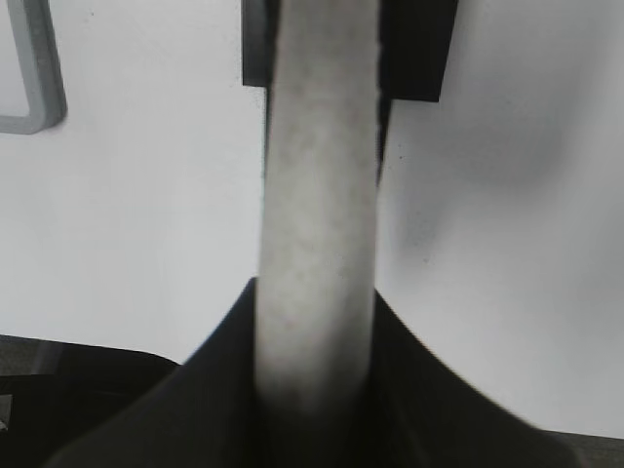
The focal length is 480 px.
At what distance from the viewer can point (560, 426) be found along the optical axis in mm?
287

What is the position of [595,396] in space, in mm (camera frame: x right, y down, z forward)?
(159, 102, 272)

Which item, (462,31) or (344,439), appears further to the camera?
(462,31)

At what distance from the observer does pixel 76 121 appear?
21.1 cm

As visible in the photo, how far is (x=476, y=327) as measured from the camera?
0.830 feet

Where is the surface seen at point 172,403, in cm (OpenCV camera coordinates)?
(-2.0, 2.7, 6.9)

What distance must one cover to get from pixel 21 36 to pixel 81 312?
0.148 metres

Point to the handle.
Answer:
(316, 186)

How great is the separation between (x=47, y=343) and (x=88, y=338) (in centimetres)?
3.1

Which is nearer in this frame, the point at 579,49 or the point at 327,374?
the point at 327,374

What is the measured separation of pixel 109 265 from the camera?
0.820ft

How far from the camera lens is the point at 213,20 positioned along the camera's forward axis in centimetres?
18.6

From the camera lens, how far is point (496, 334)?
25.5cm

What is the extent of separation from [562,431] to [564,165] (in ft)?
0.583

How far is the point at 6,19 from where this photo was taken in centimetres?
18.7

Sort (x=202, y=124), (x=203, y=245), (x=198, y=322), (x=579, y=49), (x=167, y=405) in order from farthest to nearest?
(x=198, y=322)
(x=203, y=245)
(x=202, y=124)
(x=579, y=49)
(x=167, y=405)

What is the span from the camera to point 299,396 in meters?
0.081
